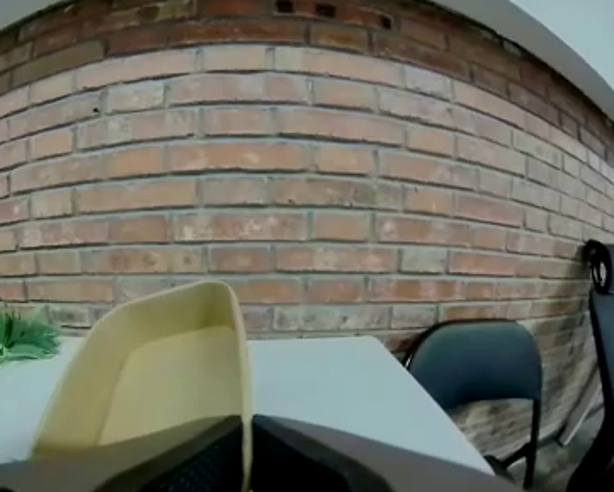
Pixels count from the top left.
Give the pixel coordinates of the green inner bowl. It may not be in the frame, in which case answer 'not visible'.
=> not visible
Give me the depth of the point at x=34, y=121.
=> 12.2 inches
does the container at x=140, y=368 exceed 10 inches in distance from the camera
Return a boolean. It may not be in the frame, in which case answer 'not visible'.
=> False
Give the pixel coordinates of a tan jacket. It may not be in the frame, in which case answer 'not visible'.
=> not visible
